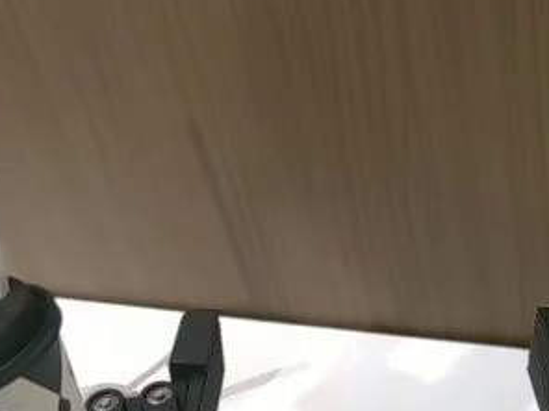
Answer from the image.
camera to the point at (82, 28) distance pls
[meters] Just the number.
0.421
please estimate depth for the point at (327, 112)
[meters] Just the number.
0.378
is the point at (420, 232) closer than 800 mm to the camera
yes
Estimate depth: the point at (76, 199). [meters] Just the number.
0.496
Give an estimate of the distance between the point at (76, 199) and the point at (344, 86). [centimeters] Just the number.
21.8
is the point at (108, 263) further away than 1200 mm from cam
no
